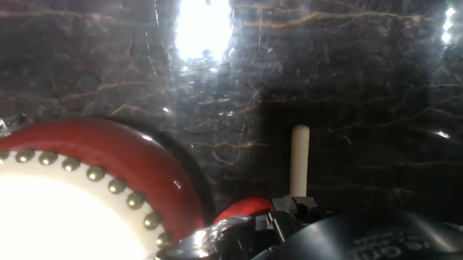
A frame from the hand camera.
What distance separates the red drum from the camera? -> approx. 17.8 cm
